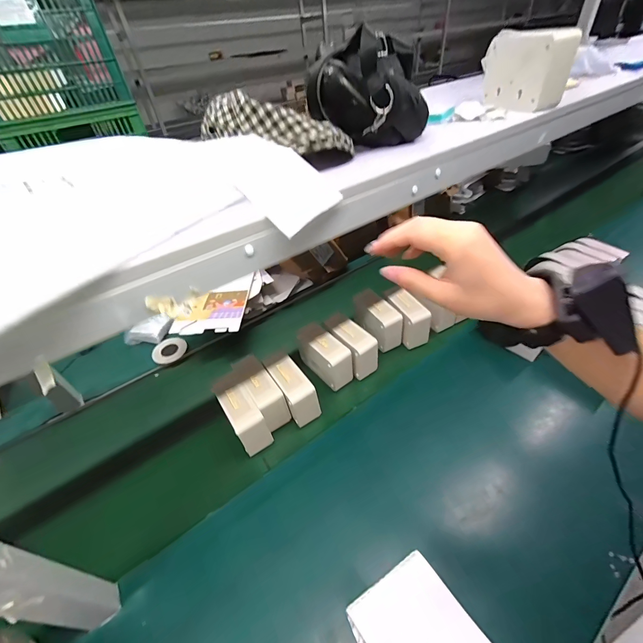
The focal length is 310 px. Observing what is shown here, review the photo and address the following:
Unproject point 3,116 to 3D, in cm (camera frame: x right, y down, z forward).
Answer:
(-94.8, -61.2, 93.8)

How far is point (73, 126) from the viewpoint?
1047 millimetres

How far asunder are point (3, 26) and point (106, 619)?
55.81 inches

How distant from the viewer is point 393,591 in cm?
43.0

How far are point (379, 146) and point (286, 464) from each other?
0.580 metres

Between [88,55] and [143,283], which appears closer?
[143,283]

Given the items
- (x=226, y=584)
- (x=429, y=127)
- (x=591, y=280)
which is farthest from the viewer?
(x=429, y=127)

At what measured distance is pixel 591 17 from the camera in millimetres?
1063

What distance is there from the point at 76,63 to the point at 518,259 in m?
2.560

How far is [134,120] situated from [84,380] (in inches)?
37.21

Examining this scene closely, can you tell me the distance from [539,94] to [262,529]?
2.869ft

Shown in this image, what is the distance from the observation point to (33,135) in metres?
0.996

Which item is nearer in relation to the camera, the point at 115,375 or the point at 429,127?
the point at 429,127

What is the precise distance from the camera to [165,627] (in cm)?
44.0

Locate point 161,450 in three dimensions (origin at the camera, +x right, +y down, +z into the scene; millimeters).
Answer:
(-357, 287, 701)

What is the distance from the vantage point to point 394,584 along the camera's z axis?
0.435 m

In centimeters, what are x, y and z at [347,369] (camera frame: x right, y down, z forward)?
(5.5, 10.4, 67.8)

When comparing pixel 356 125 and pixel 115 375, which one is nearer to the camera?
pixel 356 125

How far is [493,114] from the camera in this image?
1.773 feet

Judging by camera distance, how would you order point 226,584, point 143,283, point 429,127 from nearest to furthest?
1. point 143,283
2. point 226,584
3. point 429,127

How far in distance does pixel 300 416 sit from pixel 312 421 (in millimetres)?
31

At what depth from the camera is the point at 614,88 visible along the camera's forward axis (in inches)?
30.85

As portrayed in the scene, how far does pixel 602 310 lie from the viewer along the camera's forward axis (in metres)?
0.230
